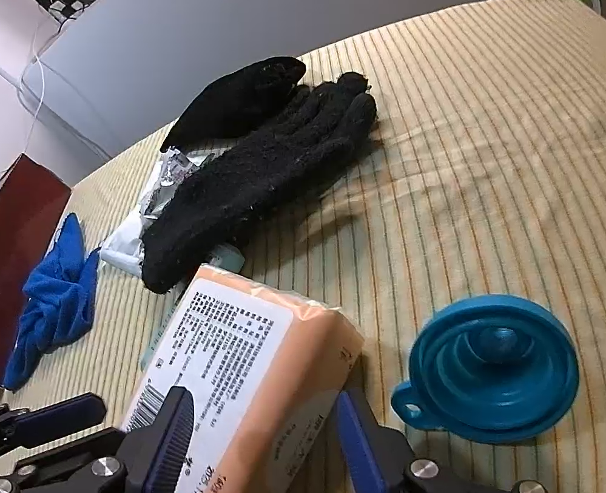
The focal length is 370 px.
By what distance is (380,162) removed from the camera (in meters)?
0.23

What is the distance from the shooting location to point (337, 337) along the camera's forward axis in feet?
0.47

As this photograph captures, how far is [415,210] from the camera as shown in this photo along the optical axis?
0.20 metres

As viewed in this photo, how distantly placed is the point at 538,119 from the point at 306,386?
212 mm

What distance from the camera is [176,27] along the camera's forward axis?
23.36 inches

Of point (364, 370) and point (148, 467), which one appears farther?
point (364, 370)

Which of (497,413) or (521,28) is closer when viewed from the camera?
(497,413)

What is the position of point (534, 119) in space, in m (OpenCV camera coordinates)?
(0.148, -0.085, 0.196)

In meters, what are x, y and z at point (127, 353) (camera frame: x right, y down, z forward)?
(-0.126, 0.075, 0.239)

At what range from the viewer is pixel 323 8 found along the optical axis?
23.17 inches

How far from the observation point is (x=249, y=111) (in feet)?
0.96

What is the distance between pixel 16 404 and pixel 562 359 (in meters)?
0.44

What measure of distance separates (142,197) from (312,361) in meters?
0.26

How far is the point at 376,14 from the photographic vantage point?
0.60 m

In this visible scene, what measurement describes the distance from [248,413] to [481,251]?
0.430 ft

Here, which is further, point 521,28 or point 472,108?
point 521,28

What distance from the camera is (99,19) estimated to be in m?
0.55

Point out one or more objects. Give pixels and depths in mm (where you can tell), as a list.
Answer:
- orange tissue pack (250, 382): 133 mm
- black glove (255, 183)
- dark red open box (0, 267): 346 mm
- blue collapsible funnel (493, 369): 131 mm
- blue cloth (56, 303): 285 mm
